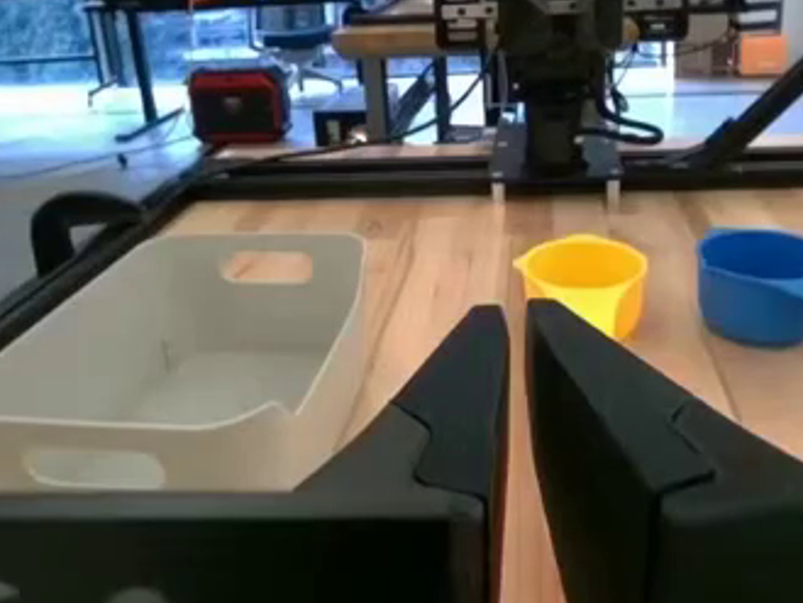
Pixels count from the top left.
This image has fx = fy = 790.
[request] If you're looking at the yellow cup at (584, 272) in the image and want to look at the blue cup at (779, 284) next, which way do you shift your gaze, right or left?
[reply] Right
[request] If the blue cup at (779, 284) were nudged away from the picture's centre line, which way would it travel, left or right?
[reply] Right
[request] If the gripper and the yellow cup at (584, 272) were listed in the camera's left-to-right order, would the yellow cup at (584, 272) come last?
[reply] Yes
